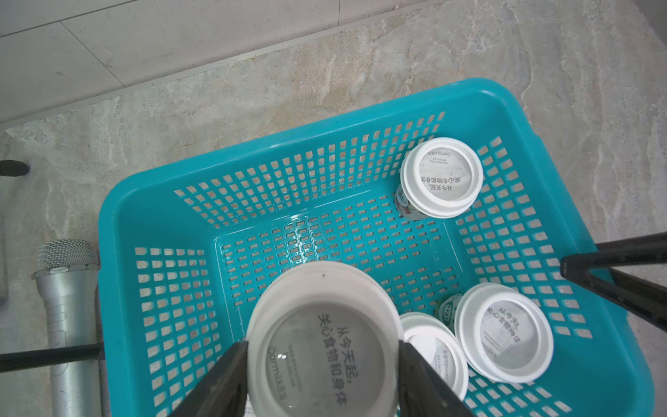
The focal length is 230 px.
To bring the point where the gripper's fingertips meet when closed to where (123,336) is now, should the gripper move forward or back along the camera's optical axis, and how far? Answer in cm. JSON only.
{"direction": "forward", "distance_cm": 7.0}

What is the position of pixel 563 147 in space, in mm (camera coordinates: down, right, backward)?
(-82, 301, -294)

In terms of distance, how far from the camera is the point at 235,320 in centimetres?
25.6

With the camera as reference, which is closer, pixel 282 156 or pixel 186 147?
pixel 282 156

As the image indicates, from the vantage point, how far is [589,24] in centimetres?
32.8

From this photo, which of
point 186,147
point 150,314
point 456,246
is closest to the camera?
point 150,314

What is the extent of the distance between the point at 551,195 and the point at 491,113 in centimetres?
8.4

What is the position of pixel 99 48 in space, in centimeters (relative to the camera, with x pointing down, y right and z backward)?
(-19.3, -27.4, -28.4)

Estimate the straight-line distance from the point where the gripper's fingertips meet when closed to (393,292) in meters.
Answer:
0.18

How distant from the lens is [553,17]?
0.33 m

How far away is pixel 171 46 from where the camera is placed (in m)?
0.31

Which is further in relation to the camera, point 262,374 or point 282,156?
point 282,156

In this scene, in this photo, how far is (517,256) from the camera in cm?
22.5

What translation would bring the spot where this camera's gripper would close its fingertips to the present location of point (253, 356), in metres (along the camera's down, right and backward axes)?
(-0.004, -0.026, 0.012)

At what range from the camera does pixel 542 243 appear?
0.20 metres

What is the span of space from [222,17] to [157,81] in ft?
0.41

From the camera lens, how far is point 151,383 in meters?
0.17

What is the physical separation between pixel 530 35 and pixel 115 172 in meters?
0.58

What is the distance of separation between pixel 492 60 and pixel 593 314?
0.30m

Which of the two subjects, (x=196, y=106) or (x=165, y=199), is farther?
(x=196, y=106)

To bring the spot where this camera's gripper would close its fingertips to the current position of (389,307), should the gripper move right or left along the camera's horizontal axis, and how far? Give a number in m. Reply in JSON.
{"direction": "right", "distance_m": 0.024}

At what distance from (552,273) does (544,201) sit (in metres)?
0.06

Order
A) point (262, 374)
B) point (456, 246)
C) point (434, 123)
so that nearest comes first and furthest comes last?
point (262, 374)
point (434, 123)
point (456, 246)

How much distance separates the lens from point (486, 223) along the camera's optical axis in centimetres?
25.4

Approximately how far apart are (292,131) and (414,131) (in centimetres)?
11.7

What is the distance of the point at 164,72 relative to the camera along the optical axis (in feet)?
1.09

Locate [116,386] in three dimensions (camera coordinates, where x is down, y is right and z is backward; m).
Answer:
(0.109, -0.143, -0.160)
